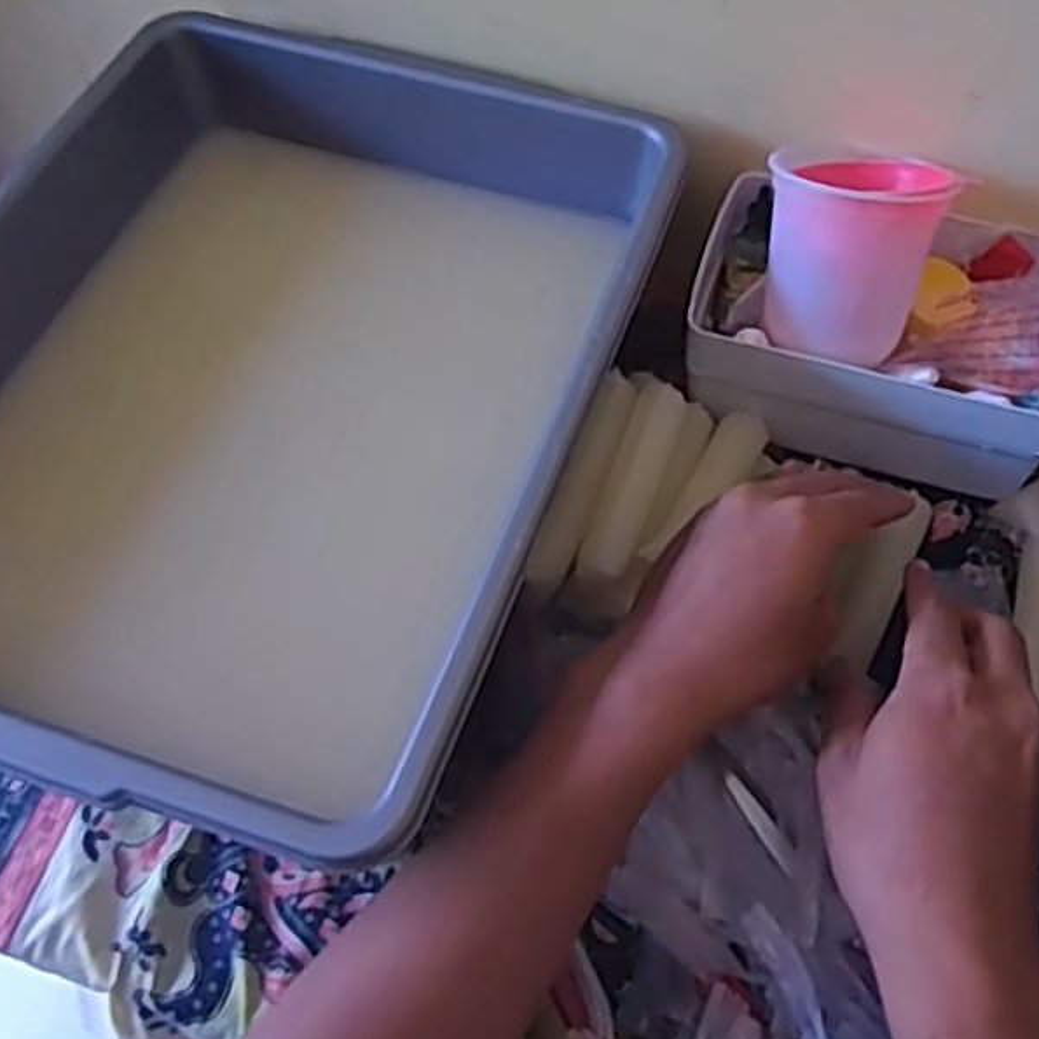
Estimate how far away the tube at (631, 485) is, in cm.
51.0
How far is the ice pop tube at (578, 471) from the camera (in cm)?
50.3
